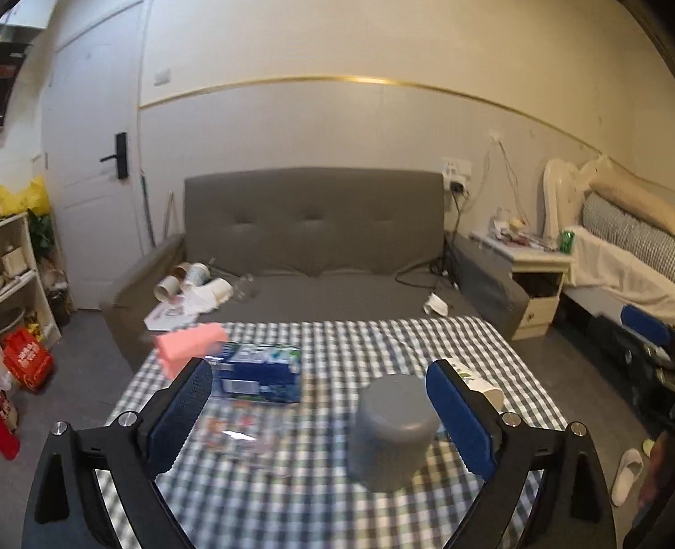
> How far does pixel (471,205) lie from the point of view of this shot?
1.292 meters
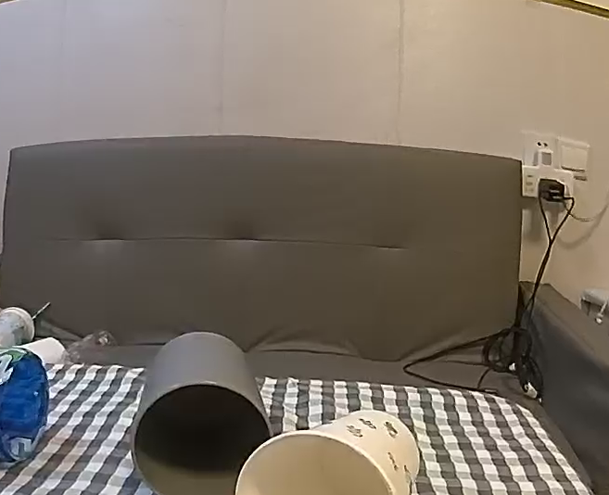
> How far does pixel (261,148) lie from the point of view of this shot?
1.218 meters
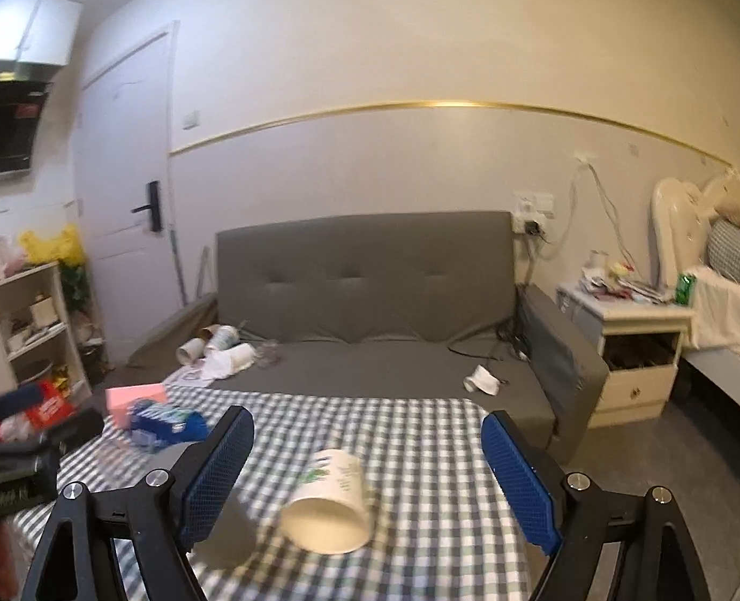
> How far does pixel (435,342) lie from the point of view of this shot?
1.148 meters
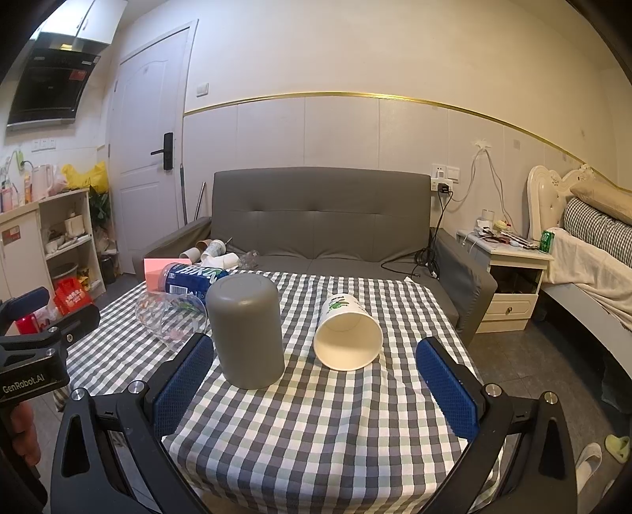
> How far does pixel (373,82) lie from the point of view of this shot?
1.023 meters
